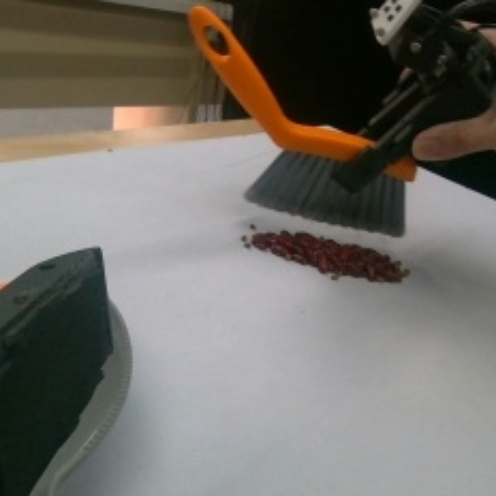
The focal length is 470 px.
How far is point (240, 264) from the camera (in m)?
0.348
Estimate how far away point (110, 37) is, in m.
1.571
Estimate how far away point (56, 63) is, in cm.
149.8
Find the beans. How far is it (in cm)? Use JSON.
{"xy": [328, 255], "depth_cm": 38.5}
